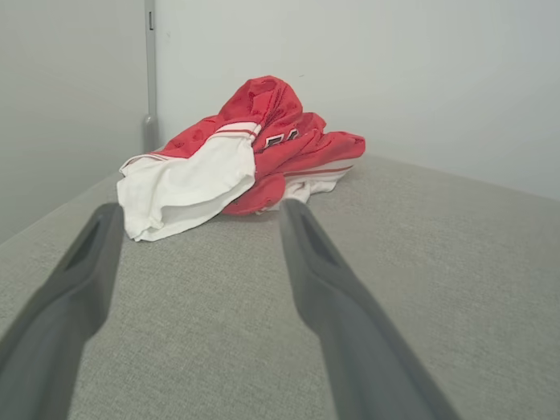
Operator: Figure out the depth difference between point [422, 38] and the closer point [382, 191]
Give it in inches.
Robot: 7.8 in.
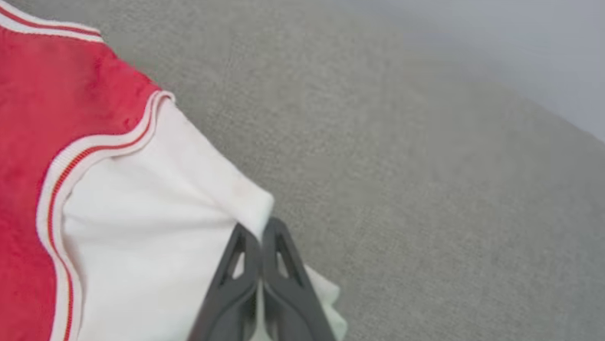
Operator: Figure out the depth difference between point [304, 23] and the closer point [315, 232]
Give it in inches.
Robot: 2.9 in.
